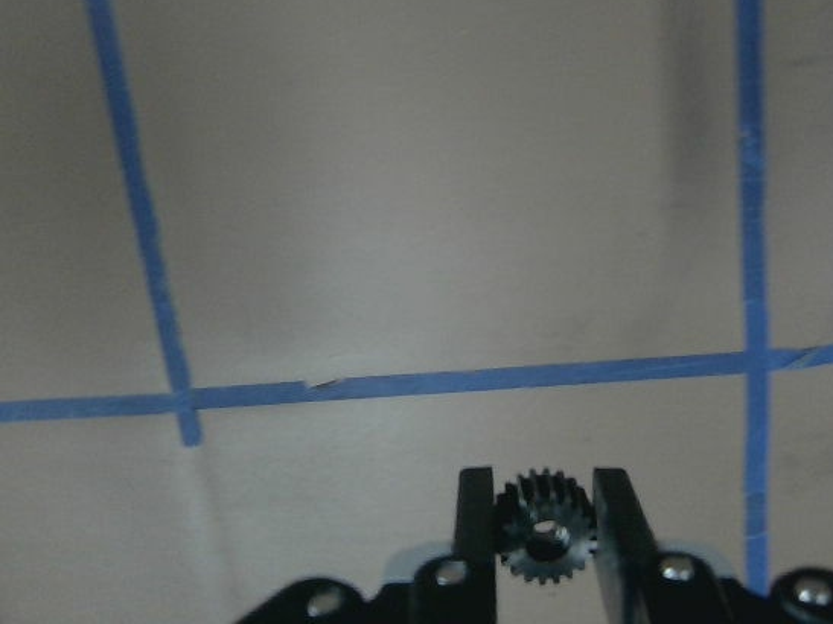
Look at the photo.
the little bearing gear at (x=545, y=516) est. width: 2 cm
